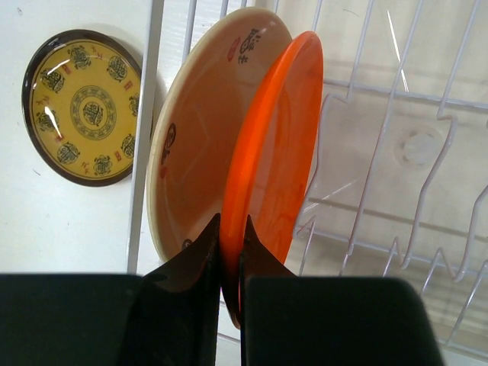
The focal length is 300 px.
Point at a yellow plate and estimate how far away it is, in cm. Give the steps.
Location: (81, 84)
Endpoints: (72, 181), (86, 30)
Span in pixels = sqrt((86 - 72)**2 + (181 - 30)**2) = 152 px
Actual span ~ 15.0 cm
Distance = focal length * actual span / span in pixels = 300 * 15.0 / 152 = 29.6 cm
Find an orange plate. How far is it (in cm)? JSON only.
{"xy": [273, 152], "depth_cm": 18.6}
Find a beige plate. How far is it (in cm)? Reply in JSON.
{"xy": [217, 81], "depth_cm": 14.3}
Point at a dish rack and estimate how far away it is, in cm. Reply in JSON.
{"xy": [393, 207], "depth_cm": 24.3}
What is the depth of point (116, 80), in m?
0.291
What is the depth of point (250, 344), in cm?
3.0
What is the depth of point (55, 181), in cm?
33.9
